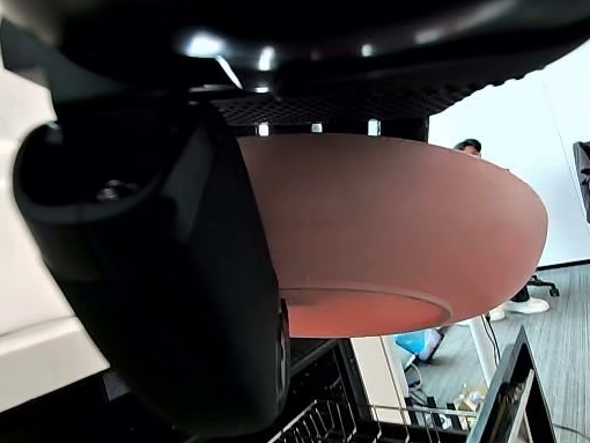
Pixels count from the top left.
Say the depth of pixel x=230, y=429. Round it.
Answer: 3 in.
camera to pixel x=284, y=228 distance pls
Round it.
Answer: 3 in.
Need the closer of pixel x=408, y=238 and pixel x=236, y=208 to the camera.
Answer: Pixel x=236, y=208.
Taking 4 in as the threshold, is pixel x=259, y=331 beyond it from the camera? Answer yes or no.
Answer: No.
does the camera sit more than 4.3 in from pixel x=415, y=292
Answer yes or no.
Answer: No.
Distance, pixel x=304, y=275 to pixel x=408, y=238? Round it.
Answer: 1 in.
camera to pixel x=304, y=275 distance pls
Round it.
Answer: 3 in.
